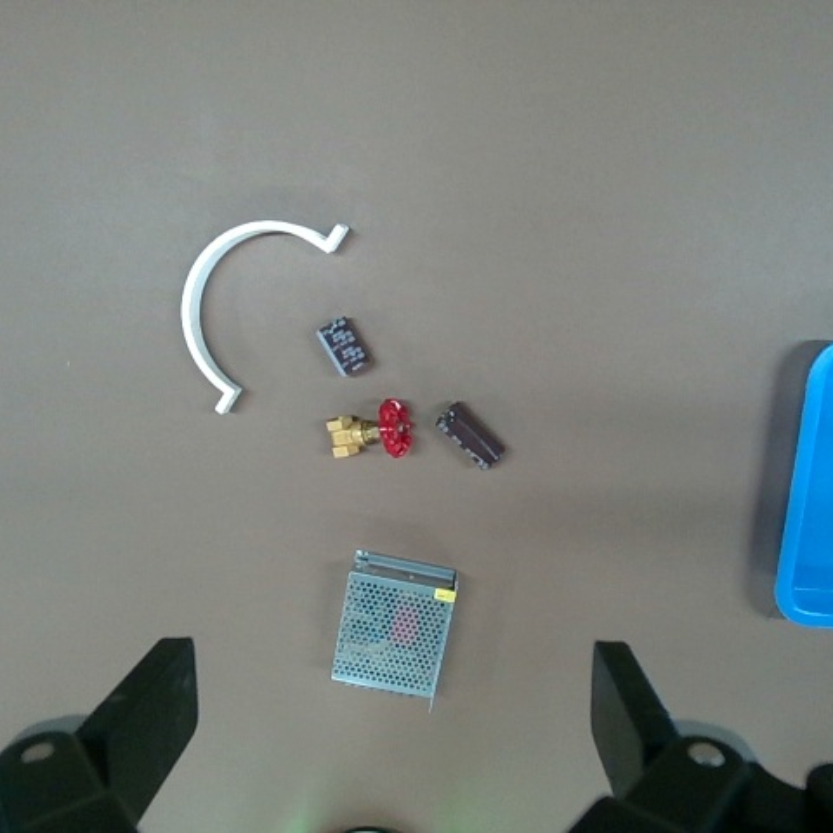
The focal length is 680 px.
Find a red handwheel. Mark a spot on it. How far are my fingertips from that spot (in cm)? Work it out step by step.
Where the fingertips would meet: at (393, 678), depth ~ 16.4 cm
Red handwheel: at (393, 417), depth ~ 58.3 cm
Ahead = object depth - fingertip depth = 58.3 - 16.4 = 41.9 cm
Right of the fingertips ~ -2.7 cm
Down from the fingertips ~ -6.8 cm
Total distance = sqrt(ahead**2 + right**2 + down**2) = sqrt(41.9**2 + (-2.7)**2 + (-6.8)**2) = 42.5 cm
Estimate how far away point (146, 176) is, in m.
0.59
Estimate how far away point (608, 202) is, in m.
0.58
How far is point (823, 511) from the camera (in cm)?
61.8
